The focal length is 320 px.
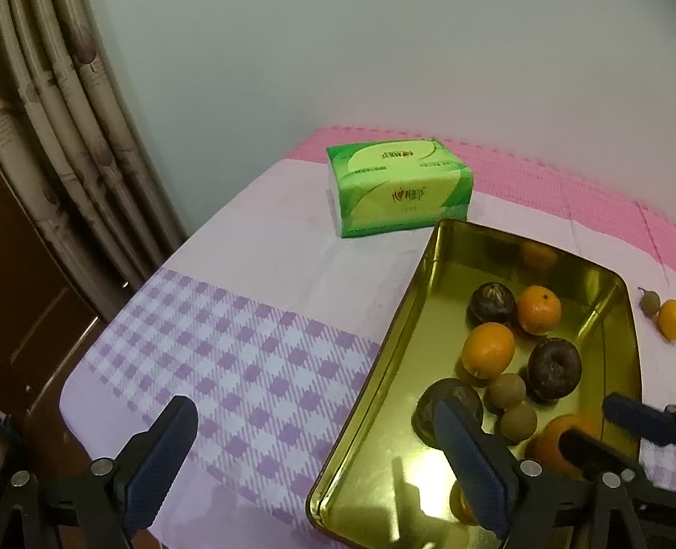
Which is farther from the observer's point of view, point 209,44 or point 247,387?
point 209,44

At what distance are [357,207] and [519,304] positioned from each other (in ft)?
0.538

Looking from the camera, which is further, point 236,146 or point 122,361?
point 236,146

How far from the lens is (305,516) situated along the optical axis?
0.149m

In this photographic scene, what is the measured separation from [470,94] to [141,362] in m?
0.542

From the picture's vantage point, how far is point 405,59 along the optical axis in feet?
1.343

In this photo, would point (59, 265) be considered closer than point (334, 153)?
No

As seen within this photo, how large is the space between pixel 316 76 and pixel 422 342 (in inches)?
18.78

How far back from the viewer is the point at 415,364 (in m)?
0.219

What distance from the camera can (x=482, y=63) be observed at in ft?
1.194

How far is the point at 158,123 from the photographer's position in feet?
2.237

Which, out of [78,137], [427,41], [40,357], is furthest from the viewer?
[40,357]

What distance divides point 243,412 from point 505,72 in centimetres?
52.7

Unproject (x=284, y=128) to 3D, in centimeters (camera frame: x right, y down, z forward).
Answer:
(-9.8, -28.8, 58.3)

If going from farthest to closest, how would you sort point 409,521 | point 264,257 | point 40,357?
1. point 40,357
2. point 264,257
3. point 409,521

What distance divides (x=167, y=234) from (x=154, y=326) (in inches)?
29.67

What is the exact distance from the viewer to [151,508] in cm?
5.8

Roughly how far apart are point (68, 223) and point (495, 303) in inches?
37.82

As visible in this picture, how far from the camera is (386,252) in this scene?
29.9 centimetres

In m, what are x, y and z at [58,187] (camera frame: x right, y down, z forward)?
(-0.725, -0.259, 0.592)

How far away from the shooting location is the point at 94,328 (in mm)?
955

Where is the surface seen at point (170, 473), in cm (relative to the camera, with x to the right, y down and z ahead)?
(-5.0, 5.9, 7.3)

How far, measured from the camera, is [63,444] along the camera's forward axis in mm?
656
